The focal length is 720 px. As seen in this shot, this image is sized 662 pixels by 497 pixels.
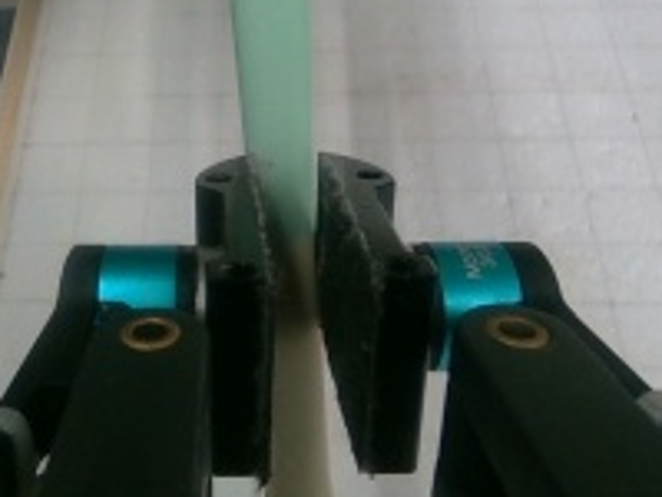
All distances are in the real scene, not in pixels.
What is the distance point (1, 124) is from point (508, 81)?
18.5 centimetres

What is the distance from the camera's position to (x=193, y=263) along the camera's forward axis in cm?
8.4

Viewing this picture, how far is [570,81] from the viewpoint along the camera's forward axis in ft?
0.877

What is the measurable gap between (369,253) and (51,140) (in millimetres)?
196

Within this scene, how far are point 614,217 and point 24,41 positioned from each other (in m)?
0.222

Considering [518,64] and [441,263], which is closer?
[441,263]

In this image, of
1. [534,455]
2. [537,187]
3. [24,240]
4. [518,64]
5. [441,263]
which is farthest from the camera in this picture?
[518,64]

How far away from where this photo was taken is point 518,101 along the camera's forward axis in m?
0.262

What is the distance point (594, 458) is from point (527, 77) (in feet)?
0.744

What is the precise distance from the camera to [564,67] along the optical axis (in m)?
0.270

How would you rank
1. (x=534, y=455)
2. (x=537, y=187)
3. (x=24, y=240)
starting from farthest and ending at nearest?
(x=537, y=187), (x=24, y=240), (x=534, y=455)

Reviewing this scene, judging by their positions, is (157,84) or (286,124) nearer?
(286,124)

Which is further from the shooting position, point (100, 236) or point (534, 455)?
point (100, 236)

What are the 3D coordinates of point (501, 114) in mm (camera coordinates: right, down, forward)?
(58, -47, 260)

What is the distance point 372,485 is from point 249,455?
0.130m

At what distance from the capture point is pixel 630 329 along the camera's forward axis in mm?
229

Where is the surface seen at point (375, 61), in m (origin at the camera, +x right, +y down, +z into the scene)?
(0.016, -0.069, 0.266)

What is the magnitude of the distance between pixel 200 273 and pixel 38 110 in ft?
0.643

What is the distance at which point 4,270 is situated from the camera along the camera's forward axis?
0.222 m

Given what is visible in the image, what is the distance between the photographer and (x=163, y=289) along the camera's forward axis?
0.267ft

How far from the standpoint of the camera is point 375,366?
80mm

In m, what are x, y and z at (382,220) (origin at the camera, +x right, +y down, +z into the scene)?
(0.006, -0.004, 0.089)

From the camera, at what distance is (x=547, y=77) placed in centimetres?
26.7
